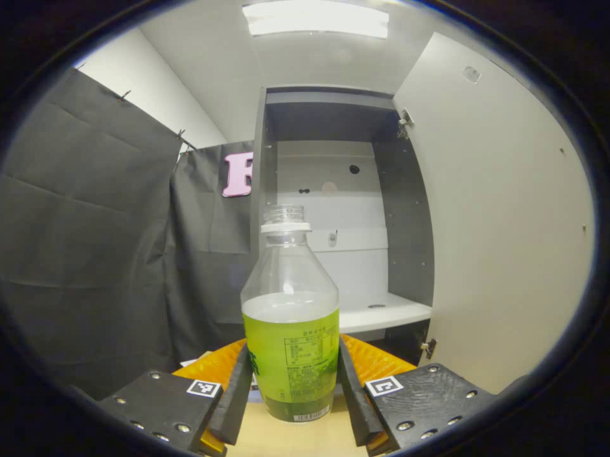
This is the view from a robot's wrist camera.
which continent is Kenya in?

Kenya is in Africa.

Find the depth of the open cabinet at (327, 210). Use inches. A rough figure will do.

28 inches

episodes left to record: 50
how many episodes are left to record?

There are 50 episodes left to record.

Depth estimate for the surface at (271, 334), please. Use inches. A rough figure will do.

4 inches

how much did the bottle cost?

Can't tell from the photo.

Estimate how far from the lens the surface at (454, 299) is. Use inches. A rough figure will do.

12 inches

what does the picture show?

A wide-angle gripper view of an uncapped plastic bottle with a green label in front of an open cabinet.

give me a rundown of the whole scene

A clear plastic bottle with a green label sits between the gripper's black and orange fingers. Behind it is a tall grey cabinet with its pale door swung open to the right. Dark curtains hang on the left with a pink letter near them, and a ceiling light is on above.

